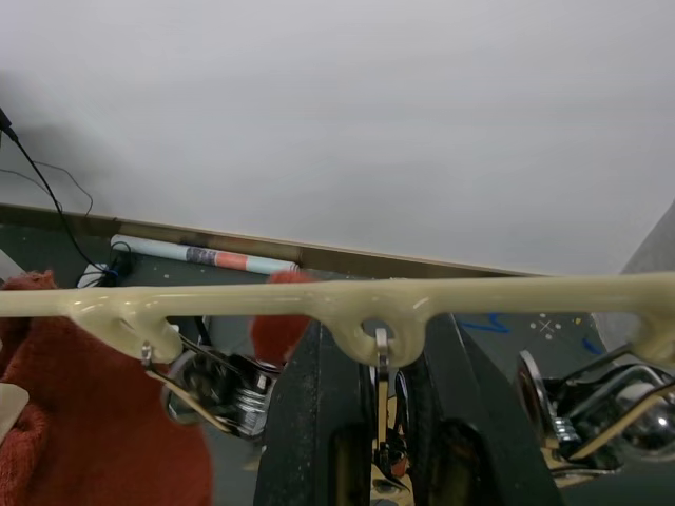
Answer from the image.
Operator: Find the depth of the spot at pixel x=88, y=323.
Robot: 7.1 centimeters.
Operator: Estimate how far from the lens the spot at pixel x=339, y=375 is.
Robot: 6.7 centimeters.
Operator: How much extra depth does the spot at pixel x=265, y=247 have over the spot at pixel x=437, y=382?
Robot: 104.4 centimeters.
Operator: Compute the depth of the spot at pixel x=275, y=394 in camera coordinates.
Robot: 6.6 centimeters.
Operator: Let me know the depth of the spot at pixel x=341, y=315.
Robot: 6.8 centimeters.
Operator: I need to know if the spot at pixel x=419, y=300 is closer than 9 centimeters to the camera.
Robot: Yes.
